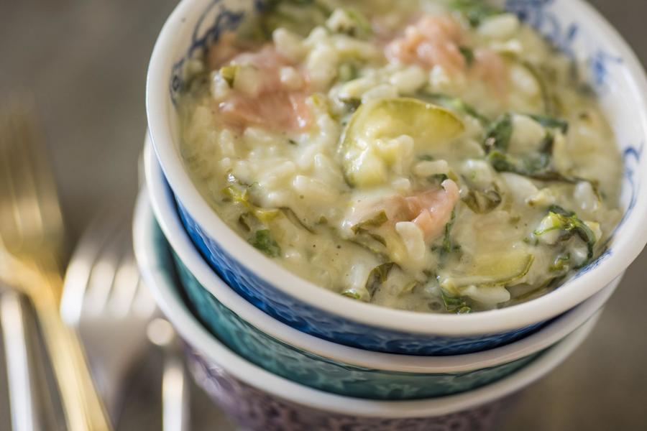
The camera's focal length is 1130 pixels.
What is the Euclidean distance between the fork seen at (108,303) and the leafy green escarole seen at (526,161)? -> 133 mm
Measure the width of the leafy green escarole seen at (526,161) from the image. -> 15 mm
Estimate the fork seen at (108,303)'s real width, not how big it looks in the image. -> 27 mm
